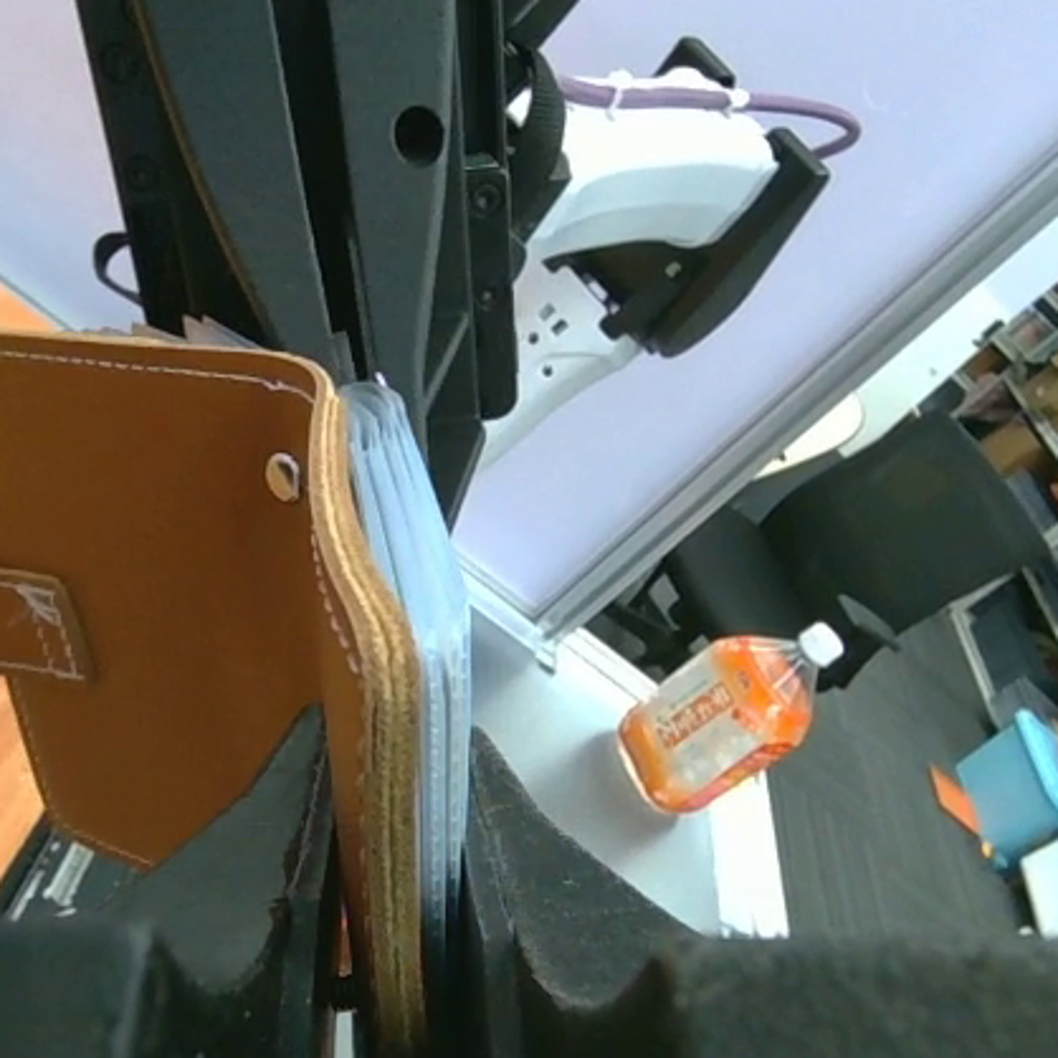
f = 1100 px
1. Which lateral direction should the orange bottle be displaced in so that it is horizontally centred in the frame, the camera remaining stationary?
left
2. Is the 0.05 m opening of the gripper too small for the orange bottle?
Yes
